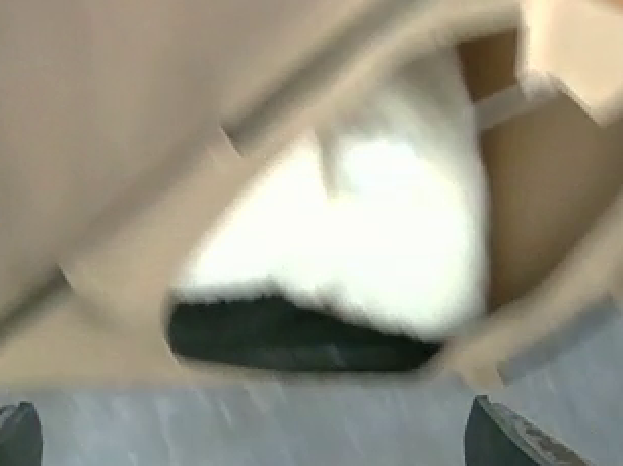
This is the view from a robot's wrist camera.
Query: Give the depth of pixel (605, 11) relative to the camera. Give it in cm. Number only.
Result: 35.2
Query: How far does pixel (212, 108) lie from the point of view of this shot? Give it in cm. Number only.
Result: 26.8
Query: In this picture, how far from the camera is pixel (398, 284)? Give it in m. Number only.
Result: 0.492
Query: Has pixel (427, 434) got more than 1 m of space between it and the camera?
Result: No
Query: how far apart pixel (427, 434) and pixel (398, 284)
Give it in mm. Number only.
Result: 147
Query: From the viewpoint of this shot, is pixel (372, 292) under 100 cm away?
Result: Yes
